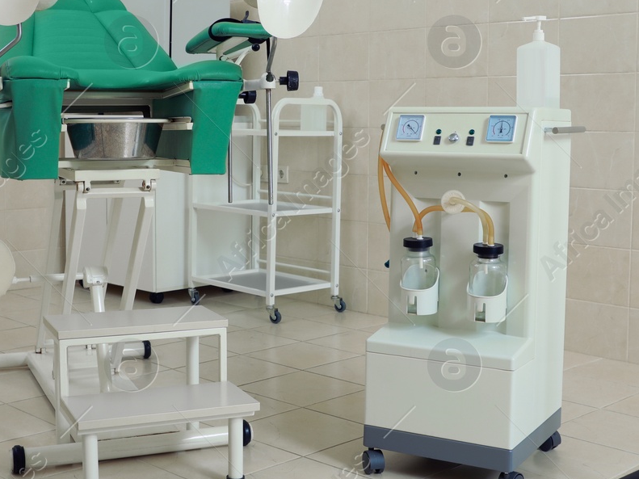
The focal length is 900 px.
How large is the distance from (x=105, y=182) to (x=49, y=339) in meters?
0.90

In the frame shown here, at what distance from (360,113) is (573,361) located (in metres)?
1.48

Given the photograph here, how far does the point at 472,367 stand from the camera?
7.24 feet

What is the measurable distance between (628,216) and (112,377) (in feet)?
6.44

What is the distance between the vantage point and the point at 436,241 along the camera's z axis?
7.89 feet

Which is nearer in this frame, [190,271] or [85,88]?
[85,88]

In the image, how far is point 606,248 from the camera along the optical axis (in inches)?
136

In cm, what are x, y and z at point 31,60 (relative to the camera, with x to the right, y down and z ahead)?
(-72, -45, 221)

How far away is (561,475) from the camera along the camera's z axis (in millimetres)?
2358

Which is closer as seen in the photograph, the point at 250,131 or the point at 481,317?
the point at 481,317

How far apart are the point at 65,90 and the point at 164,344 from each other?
163 cm

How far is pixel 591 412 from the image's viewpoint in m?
2.86

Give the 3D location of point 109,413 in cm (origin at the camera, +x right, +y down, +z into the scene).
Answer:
(-50, 41, 213)

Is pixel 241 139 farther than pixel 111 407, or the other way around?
pixel 241 139

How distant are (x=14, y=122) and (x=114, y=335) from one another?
60 cm

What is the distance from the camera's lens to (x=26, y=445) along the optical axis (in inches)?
98.7

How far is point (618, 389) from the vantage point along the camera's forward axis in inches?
122

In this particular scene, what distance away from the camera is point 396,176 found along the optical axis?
2399 millimetres

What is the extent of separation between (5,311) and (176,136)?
199 centimetres

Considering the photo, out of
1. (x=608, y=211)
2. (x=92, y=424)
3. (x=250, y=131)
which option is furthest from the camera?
(x=250, y=131)

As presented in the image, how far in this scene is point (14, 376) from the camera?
317 cm

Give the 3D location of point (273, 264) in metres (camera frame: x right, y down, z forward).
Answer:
(-0.20, 0.11, 3.96)

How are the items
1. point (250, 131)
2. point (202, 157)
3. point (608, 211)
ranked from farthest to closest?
1. point (250, 131)
2. point (608, 211)
3. point (202, 157)
